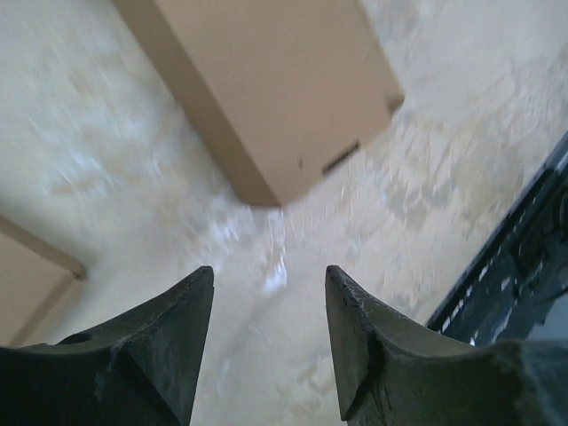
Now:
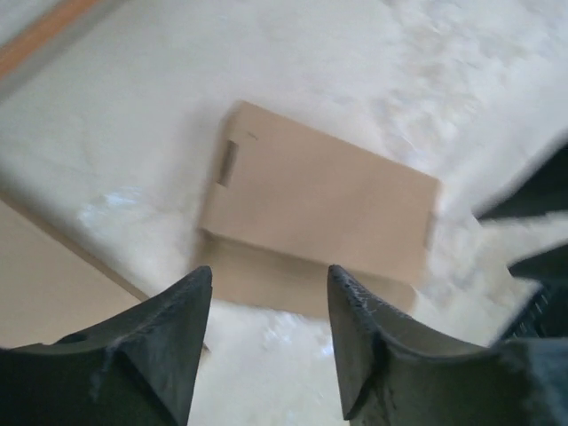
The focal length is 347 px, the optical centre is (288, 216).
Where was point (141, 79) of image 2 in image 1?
out of view
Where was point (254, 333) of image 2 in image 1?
[169, 262]
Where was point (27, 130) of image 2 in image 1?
out of view
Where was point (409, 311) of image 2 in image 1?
[376, 232]
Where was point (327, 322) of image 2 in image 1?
[272, 246]
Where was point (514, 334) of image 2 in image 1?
[489, 258]
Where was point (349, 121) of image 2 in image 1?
out of view
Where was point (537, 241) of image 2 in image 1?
[515, 155]
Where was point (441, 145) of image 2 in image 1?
[412, 27]
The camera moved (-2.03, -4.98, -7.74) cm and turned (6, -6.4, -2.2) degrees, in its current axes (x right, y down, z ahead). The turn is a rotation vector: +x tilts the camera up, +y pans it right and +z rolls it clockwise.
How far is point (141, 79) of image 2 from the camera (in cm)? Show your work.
Same point in image 1: out of view, so can't triangulate
Depth ≈ 25.7 cm
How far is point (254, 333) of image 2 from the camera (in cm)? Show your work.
Same point in image 1: (169, 262)
Lens distortion: small
Without the rotation = (169, 262) rotated by (-6, 6.4, 2.2) degrees = (207, 294)
Shift in x = 207 − 254 = -47 px
Pixels from centre = 207 − 288 = -81 px
Depth = (focal length × move right − pixels from centre × move ahead) / shift = (347 × (-2.03) − (-81) × (-7.74)) / (-47) = (-704.41 − 626.94) / (-47) = -1331.35 / (-47) = 28.3 cm
